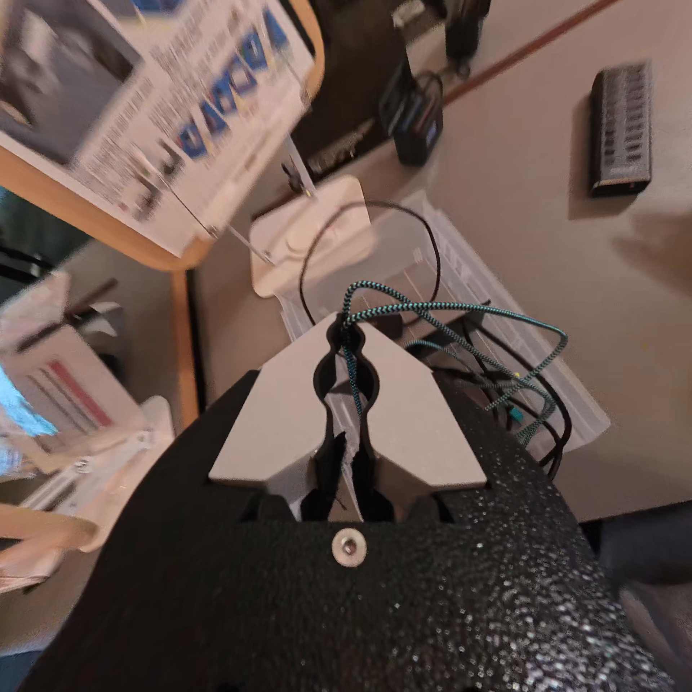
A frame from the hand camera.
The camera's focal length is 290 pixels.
Input: Say the depth of the spot at (603, 108). Report lengths in inches. Number only.
Output: 13.8
Input: What's the range from the camera to the spot at (4, 434)? Report lengths in inches. Number only.
Output: 21.3
Input: Could you estimate how far the spot at (30, 475) is from the camera? Report lengths in inches. Number only.
Output: 21.4
Input: Is the distance from the camera to the spot at (618, 673) smaller than the distance from the camera to the spot at (233, 332)? True or false?
Output: True
